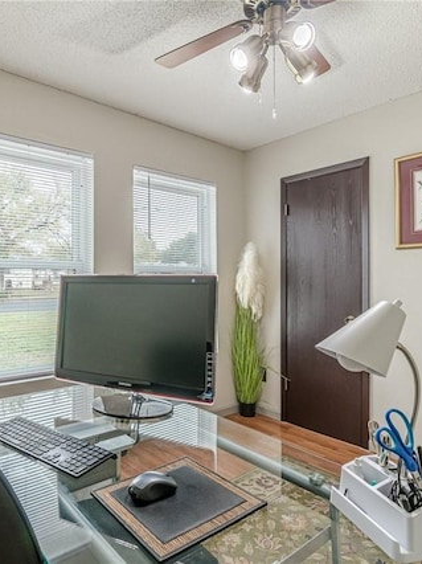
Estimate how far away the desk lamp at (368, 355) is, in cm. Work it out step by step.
Edges: (315, 344), (416, 425)
Actual span: about 30.9 cm
Span in pixels = sqrt((416 - 315)^2 + (425 - 344)^2) = 129 px
Focal length: about 380 px
Distance from the camera = focal length * actual span / span in pixels = 380 * 30.9 / 129 = 91.0 cm
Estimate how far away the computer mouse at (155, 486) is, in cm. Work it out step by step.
Edges: (128, 495), (175, 480)
Actual span: about 12.4 cm
Span in pixels = sqrt((175 - 128)^2 + (495 - 480)^2) = 49 px
Distance from the camera = focal length * actual span / span in pixels = 380 * 12.4 / 49 = 96.2 cm
